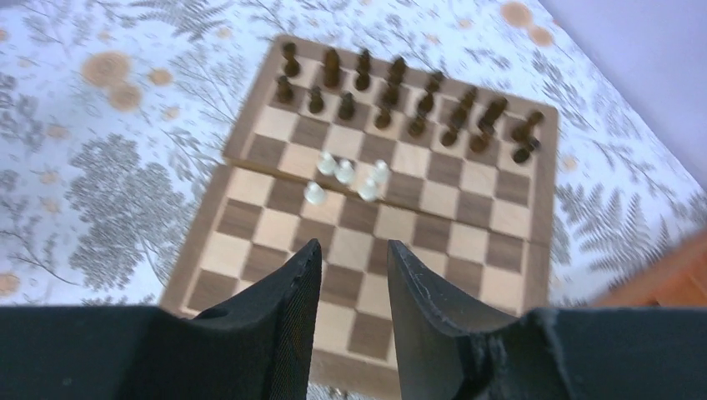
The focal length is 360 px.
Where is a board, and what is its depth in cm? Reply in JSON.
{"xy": [487, 192], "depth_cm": 31.2}
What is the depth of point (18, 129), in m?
0.330
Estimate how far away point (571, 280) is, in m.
0.318
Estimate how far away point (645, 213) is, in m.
0.345
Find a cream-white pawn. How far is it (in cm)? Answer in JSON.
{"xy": [344, 172], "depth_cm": 29.7}
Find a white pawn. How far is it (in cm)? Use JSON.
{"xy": [315, 195], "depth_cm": 29.1}
